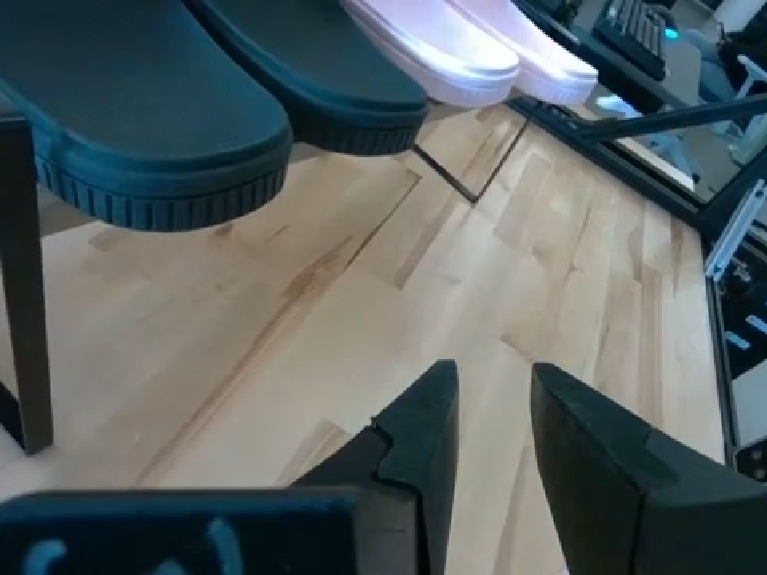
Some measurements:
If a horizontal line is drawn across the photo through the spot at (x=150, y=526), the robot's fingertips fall above it.
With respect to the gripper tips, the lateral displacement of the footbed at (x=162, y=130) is 3.4 in to the left.
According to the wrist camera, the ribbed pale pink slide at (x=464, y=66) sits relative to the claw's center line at 2.9 in up.
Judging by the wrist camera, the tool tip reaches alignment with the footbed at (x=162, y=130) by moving up.
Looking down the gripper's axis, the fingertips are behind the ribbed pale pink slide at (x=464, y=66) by 6.6 in.
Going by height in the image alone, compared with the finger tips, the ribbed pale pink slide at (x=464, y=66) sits higher.
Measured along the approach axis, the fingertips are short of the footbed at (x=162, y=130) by 1.7 in.
